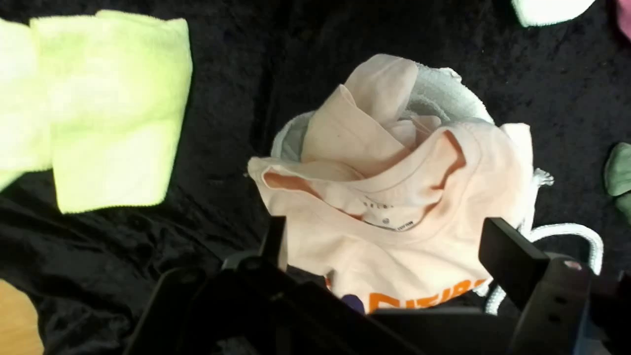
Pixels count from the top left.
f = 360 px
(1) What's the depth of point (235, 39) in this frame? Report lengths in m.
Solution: That's 0.325 m.
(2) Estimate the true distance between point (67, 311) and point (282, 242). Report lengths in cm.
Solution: ~33.3 cm
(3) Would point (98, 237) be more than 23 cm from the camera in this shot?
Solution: Yes
